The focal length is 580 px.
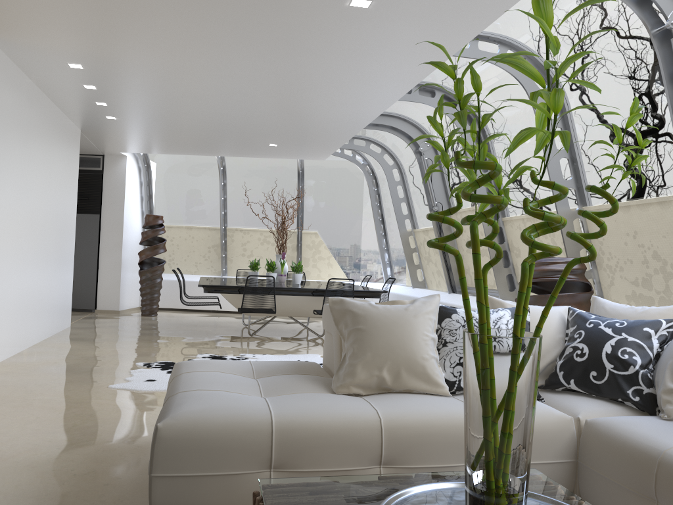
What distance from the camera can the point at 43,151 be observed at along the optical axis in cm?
679

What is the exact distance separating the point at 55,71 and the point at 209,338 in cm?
379

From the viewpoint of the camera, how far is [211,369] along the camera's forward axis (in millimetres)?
3222

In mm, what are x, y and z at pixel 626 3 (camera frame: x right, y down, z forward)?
(1955, -1676, 3926)

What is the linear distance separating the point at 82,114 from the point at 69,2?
3659 millimetres

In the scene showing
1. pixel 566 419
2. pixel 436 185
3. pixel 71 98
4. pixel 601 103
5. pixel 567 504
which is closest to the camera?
pixel 567 504

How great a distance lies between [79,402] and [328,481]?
3099 millimetres

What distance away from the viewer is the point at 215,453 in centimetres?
227

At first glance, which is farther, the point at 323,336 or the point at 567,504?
the point at 323,336

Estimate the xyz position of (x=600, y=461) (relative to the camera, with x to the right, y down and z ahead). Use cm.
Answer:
(112, 89, 247)

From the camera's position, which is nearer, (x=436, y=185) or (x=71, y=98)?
(x=71, y=98)

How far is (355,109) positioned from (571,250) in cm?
288

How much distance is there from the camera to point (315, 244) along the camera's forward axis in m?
11.9

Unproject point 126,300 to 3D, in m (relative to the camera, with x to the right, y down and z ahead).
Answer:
(-3.96, 0.91, 11.00)

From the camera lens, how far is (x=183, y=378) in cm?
300

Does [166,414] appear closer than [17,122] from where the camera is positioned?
Yes

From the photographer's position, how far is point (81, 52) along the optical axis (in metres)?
5.26

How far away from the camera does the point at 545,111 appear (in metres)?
1.35

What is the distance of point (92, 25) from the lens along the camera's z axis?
463cm

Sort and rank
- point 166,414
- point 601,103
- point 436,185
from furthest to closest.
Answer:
point 436,185
point 601,103
point 166,414

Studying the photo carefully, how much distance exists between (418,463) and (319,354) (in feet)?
14.9

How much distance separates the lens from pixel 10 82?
557 cm

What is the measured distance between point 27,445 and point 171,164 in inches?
349
